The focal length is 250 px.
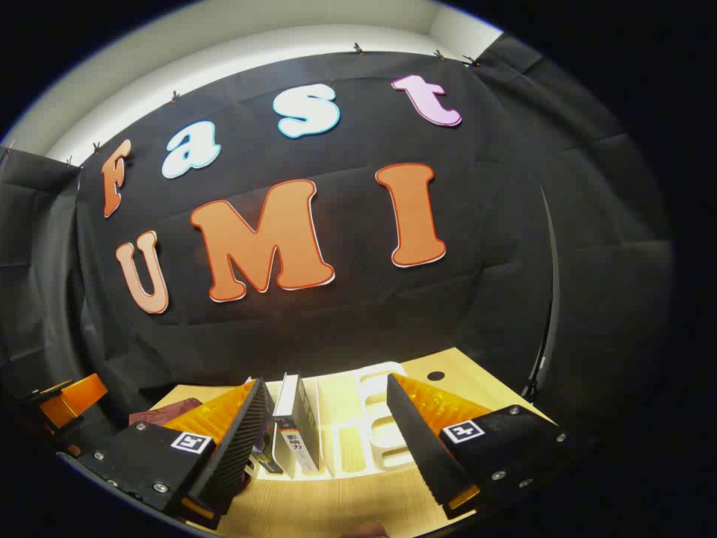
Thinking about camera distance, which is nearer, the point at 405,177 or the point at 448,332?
the point at 405,177

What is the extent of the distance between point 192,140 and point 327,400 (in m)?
0.893

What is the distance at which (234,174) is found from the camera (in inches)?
20.68

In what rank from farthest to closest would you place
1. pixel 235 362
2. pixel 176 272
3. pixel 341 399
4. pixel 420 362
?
1. pixel 420 362
2. pixel 235 362
3. pixel 176 272
4. pixel 341 399

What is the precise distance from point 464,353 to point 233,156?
1037 mm

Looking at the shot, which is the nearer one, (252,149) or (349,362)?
(252,149)

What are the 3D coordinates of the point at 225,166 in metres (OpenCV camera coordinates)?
(-0.342, -0.323, 0.517)

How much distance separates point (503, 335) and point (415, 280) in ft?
1.569

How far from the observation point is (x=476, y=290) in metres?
0.699

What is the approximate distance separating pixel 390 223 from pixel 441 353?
0.547 meters

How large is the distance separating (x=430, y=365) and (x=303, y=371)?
0.421 metres

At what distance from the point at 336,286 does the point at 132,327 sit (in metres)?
0.773

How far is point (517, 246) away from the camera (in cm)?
68.4

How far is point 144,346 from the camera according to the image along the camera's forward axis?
566 mm

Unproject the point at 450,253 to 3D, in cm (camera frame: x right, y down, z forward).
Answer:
(26.9, -5.0, 65.4)

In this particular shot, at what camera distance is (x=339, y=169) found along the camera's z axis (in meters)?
0.566

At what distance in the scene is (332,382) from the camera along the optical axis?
0.466 meters

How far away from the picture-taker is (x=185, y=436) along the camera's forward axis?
0.172 ft

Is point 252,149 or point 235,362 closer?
point 252,149

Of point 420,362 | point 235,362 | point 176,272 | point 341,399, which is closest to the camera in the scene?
point 341,399

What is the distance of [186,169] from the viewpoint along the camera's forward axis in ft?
1.632

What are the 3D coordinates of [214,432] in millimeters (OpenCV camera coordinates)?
(-59, 83, 67)

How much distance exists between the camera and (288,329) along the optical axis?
0.633 m
